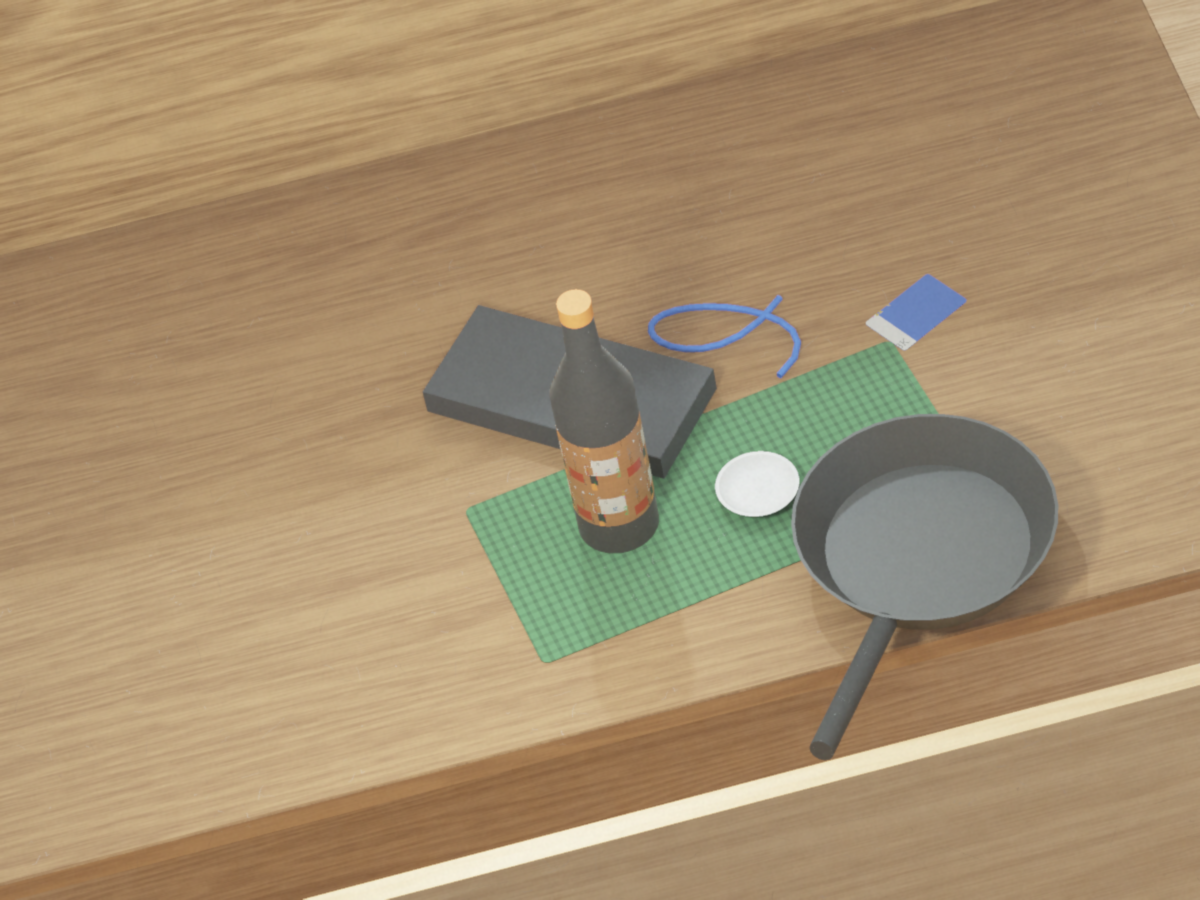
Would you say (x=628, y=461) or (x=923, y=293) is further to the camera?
(x=923, y=293)

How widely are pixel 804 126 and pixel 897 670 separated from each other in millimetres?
647

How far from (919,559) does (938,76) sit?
62.9 centimetres

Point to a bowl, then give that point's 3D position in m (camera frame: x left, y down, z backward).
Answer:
(757, 483), at (-0.146, 0.031, -3.520)

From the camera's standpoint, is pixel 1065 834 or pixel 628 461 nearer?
pixel 1065 834

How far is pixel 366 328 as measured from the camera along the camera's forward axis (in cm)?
372.1

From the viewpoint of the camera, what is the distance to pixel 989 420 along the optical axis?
139.32 inches

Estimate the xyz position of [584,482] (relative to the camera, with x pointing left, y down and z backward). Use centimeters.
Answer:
(1.4, 2.9, -342.3)

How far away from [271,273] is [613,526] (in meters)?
0.530

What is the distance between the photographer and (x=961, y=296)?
11.952 ft

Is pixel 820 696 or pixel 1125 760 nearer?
pixel 1125 760

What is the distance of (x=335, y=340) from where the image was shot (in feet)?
12.193

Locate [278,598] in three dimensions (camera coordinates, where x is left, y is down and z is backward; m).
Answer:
(0.297, 0.137, -3.514)

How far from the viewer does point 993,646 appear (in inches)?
162.22

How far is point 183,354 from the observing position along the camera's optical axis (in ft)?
12.242

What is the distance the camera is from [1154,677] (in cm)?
304.7

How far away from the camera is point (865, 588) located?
11.230ft

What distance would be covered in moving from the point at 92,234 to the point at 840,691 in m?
1.019
